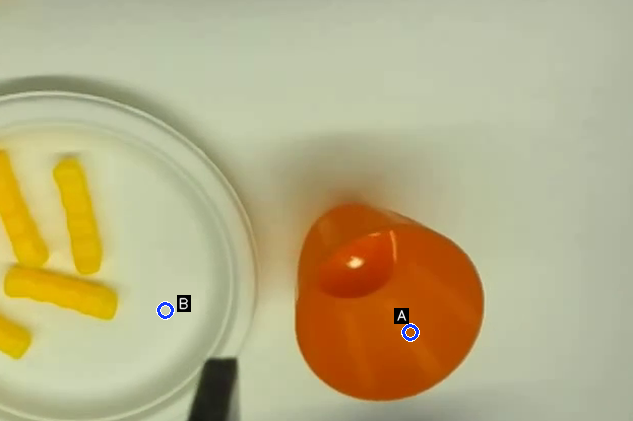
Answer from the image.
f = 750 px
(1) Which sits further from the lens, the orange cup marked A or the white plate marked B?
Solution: The white plate
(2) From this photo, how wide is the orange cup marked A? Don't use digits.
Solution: Eight centimetres
